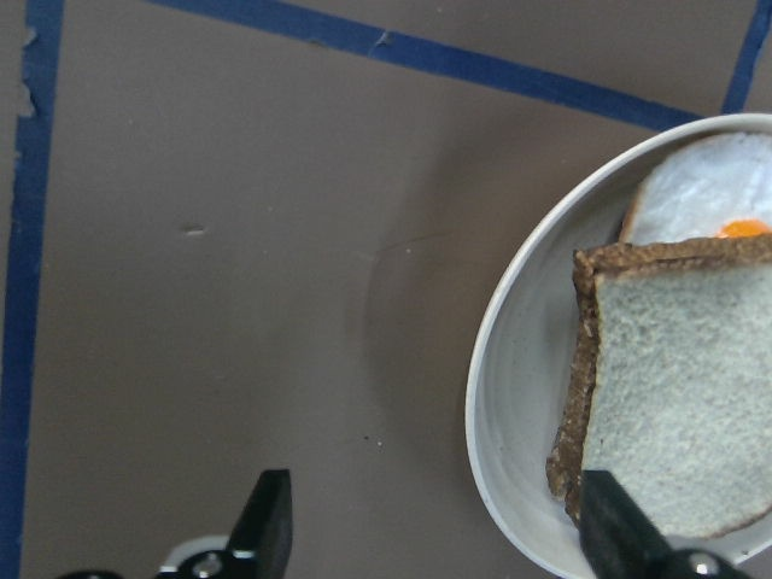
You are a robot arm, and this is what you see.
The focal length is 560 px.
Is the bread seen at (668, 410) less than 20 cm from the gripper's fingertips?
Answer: Yep.
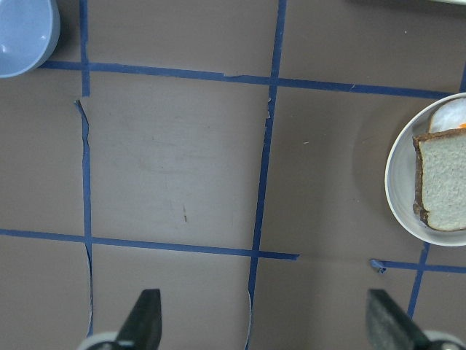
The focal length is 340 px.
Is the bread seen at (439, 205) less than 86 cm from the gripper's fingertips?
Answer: Yep.
